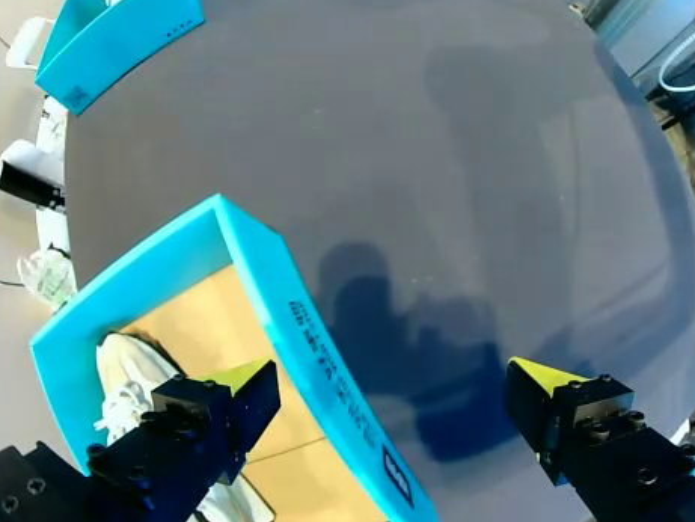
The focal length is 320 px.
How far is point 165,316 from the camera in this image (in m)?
0.33

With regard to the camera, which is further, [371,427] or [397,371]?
[397,371]

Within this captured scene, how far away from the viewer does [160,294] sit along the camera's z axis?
11.86 inches

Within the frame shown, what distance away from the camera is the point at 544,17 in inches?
13.78

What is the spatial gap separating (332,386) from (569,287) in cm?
28.8

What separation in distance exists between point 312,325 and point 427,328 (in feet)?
0.39

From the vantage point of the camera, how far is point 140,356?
0.28m

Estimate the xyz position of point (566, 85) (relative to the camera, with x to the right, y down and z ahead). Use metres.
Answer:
(0.314, -0.259, 0.334)

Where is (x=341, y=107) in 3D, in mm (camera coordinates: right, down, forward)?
(-11, -180, 348)

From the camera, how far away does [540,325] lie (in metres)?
0.31

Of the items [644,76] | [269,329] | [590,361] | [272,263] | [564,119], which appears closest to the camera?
[269,329]

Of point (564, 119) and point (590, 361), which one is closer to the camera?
point (590, 361)

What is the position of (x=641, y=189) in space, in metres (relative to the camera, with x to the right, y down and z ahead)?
(0.427, -0.101, 0.310)

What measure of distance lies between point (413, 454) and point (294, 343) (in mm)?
216

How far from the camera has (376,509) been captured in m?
0.29

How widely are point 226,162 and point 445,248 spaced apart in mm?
271

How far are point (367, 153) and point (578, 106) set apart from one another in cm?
32.3

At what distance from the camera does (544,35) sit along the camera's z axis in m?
0.35

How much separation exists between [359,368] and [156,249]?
0.22m

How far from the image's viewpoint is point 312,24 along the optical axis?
369 millimetres

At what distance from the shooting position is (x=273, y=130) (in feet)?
1.15

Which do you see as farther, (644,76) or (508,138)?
(644,76)

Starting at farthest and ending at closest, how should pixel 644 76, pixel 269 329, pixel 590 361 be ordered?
pixel 644 76, pixel 590 361, pixel 269 329
